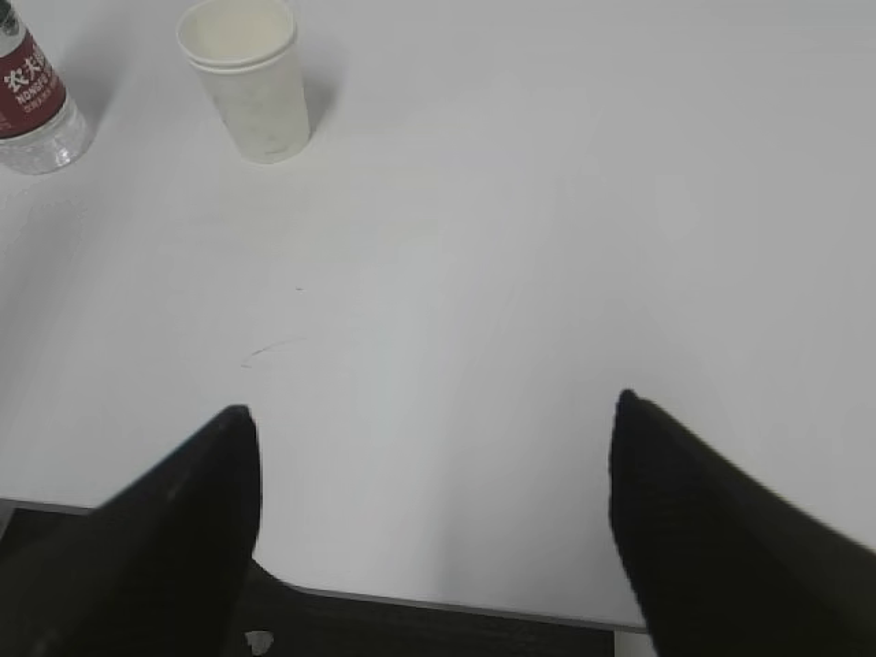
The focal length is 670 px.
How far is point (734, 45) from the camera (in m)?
0.506
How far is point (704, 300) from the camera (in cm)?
38.3
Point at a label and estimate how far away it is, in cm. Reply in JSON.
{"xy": [32, 88], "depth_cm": 43.4}
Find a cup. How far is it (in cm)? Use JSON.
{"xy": [236, 41], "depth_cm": 44.6}
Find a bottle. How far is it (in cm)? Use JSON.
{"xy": [44, 129], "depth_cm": 45.3}
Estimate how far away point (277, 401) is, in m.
0.366
